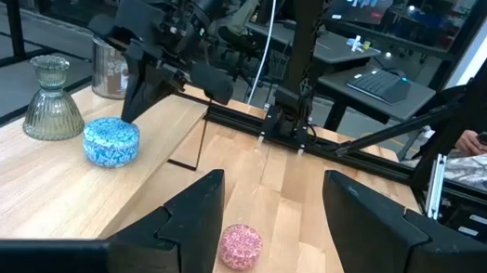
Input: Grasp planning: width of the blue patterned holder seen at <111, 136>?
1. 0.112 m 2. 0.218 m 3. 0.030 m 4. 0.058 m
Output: 4.
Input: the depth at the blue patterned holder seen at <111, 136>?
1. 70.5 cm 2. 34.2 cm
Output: 2.
